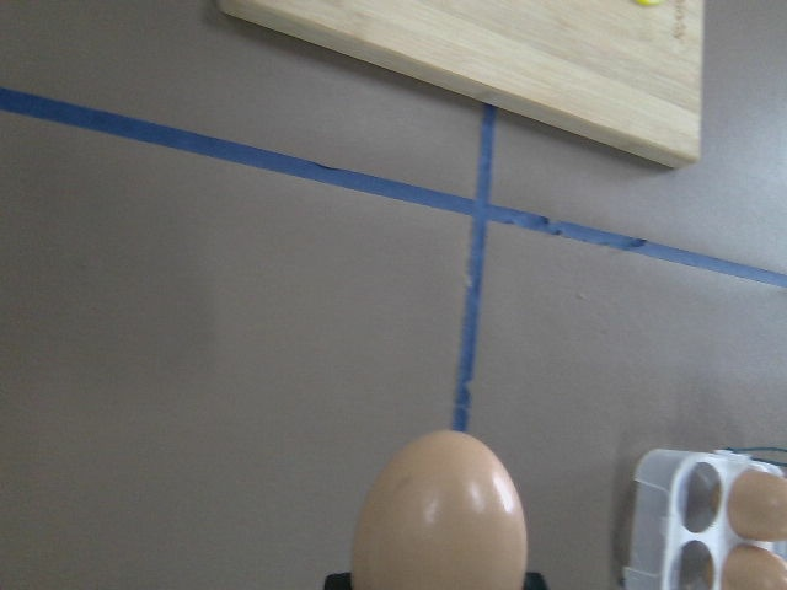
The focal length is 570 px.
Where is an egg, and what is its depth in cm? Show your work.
Location: (440, 521)
Opposite edges: (362, 510), (522, 510)
Size in the image = 522 - 362 = 160 px
Real size ~ 4.6 cm
Distance = focal length * real size / size in the image = 570 * 4.6 / 160 = 16.4 cm
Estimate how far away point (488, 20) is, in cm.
34.0
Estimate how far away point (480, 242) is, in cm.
33.9
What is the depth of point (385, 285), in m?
0.310
